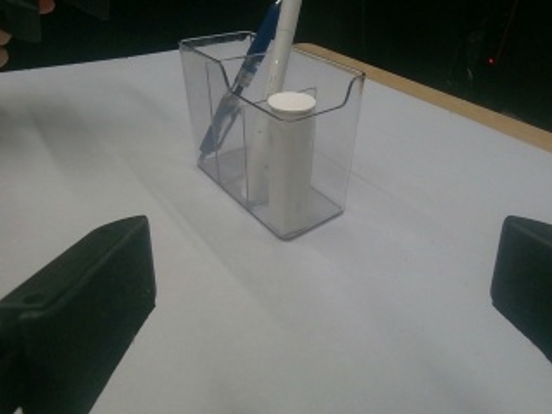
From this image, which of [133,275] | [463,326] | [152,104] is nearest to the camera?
[133,275]

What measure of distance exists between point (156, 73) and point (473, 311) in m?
0.48

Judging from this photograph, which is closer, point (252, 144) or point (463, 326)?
point (463, 326)

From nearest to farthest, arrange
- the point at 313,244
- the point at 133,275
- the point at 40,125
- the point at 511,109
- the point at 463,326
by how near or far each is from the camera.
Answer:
the point at 133,275 → the point at 463,326 → the point at 313,244 → the point at 40,125 → the point at 511,109

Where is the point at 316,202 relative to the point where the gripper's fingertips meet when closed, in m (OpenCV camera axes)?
(0.016, -0.009, 0.137)

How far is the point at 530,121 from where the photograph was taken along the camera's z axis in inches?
66.44

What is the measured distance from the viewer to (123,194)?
292mm

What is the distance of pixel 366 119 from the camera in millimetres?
407

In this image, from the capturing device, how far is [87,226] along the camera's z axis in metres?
0.26

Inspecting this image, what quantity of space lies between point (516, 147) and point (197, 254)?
323mm

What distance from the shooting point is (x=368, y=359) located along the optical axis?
0.600 ft

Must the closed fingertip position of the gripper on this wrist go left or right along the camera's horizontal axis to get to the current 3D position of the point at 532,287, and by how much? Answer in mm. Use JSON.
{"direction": "right", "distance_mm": 44}

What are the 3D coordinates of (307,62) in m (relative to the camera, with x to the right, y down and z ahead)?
(0.022, -0.097, 0.252)

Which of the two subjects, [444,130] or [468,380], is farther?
[444,130]

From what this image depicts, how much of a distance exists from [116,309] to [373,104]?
422 millimetres

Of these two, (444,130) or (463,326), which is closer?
(463,326)

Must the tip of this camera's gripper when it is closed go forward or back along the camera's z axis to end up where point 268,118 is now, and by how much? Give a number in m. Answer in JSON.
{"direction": "forward", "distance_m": 0.093}

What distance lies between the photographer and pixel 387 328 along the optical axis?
0.20 m

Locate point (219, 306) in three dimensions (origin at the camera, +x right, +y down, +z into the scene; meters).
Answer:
(-0.031, 0.055, 0.208)

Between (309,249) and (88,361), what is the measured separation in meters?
0.19

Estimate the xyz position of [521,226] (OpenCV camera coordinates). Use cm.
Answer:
(5.4, 0.4, 8.2)

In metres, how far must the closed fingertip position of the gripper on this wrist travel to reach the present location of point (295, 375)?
0.10

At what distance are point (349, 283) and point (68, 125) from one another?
33.3cm

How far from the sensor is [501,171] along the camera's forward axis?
0.33 meters

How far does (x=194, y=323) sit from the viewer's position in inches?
7.84

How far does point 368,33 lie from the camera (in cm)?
145.8

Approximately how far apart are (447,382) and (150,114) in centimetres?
37.1
